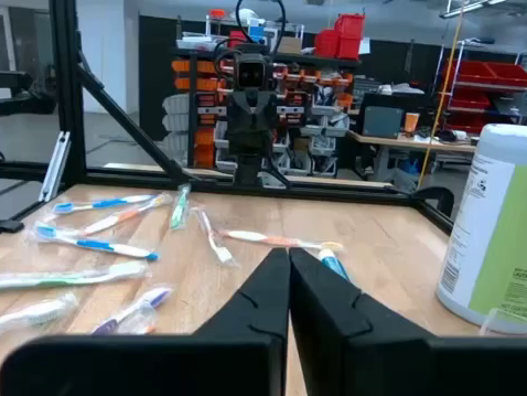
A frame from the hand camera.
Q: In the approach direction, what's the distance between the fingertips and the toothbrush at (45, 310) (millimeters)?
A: 188 millimeters
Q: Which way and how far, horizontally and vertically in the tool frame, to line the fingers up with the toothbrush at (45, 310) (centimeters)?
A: Left 21.1 centimeters, down 16.5 centimeters
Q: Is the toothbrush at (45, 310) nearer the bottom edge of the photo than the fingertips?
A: Yes
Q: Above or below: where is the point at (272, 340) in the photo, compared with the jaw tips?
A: Below
